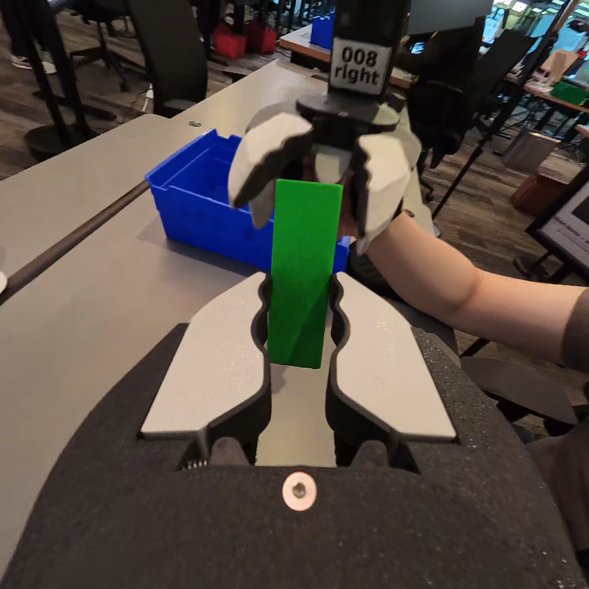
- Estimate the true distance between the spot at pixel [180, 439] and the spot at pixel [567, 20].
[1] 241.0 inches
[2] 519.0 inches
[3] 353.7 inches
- 1
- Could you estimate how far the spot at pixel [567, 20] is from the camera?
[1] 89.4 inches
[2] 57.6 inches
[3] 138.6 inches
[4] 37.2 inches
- 3
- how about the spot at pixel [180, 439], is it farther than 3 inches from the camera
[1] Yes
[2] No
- 2
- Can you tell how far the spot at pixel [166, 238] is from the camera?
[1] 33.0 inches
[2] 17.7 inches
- 2
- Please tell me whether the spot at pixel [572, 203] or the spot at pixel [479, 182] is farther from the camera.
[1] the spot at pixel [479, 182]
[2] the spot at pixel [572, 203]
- 1
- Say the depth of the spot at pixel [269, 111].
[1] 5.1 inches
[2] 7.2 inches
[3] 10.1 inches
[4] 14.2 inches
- 2
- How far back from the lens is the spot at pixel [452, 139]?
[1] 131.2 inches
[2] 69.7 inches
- 2
